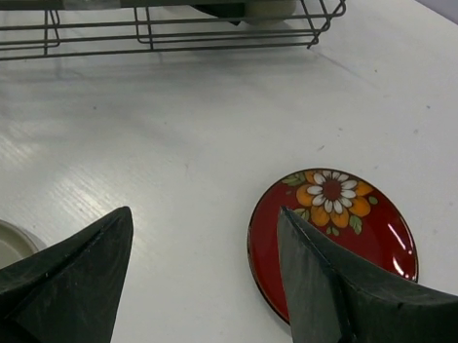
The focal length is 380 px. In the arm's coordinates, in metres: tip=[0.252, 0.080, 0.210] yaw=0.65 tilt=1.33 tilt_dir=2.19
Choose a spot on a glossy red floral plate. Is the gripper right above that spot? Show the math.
Glossy red floral plate: pixel (333, 200)
Where the gripper would land: (187, 294)
Offset right in the image ~ 0.140 m
Offset up in the image ~ 0.090 m
Image right, in the arm's axes = (cos(yaw), sin(yaw)) = (cos(0.65), sin(0.65)) = (0.796, 0.605)
Image up, in the arm's axes = (-sin(yaw), cos(yaw)) = (-0.605, 0.796)
Move = offset right * image right + offset up * image up = 0.140 * (0.796, 0.605) + 0.090 * (-0.605, 0.796) = (0.057, 0.156) m
Target = tip + move = (0.252, 0.080) + (0.057, 0.156) = (0.309, 0.236) m
Distance to move = sqrt(0.057**2 + 0.156**2) = 0.166 m
Lined up (within 0.02 m)? 0.166 >= 0.02, so no
